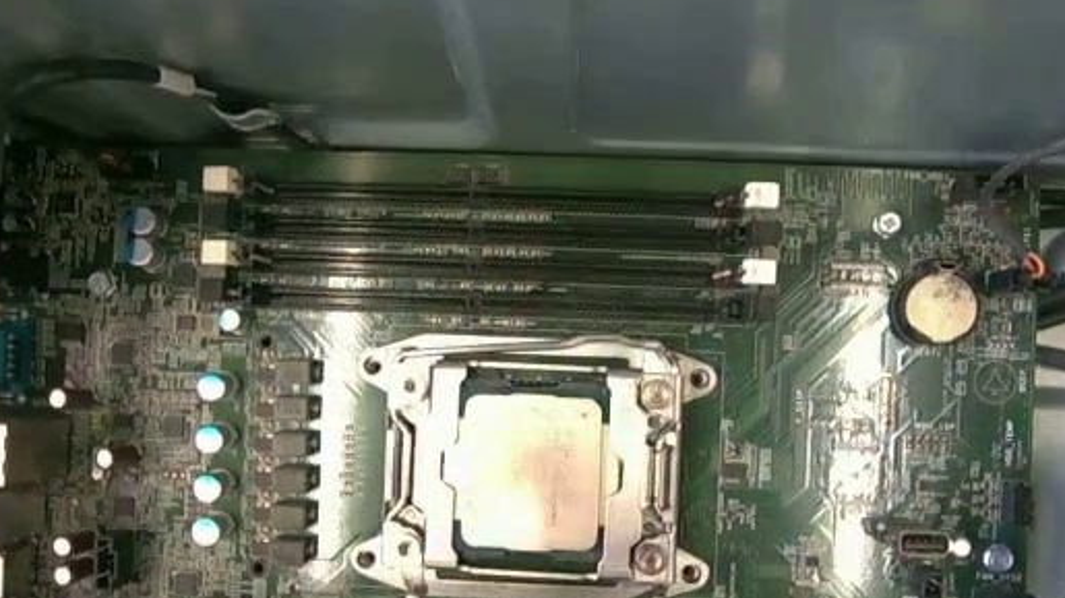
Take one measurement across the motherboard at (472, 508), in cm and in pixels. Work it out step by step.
Real span ~ 28.0 cm
Edge pixels: (48, 503), (1029, 516)
Apparent span = sqrt((1029 - 48)**2 + (516 - 503)**2) = 981 px
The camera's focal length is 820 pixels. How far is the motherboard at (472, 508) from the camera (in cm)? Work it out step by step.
Distance = focal length * real span / apparent span = 820 * 28.0 / 981 = 23.4 cm
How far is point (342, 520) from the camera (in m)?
0.237
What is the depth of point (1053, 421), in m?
0.245
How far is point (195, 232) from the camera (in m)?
0.239
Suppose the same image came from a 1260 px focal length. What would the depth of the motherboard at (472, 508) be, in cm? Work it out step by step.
Distance = focal length * real span / apparent span = 1260 * 28.0 / 981 = 36.0 cm
